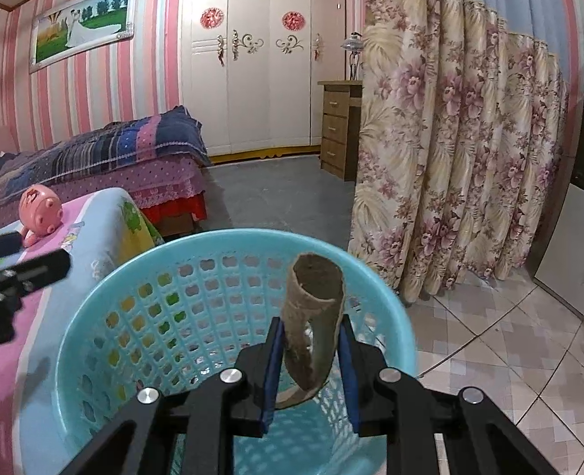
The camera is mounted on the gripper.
Need depth of pixel (529, 380) from the camera. A rough figure will do.
Answer:
20 inches
For this image, determine the depth of the brown cardboard tube at pixel (314, 315). A rough figure will do.
Answer:
4 inches
Which of pixel (237, 468) and pixel (335, 222) is the camera farther from?
Answer:
Pixel (335, 222)
Which would the camera see as farther away: pixel (286, 222) or pixel (83, 135)?
Answer:
Pixel (83, 135)
is pixel (141, 88) more distant from the lens than pixel (459, 207)
True or false?
Answer:
True
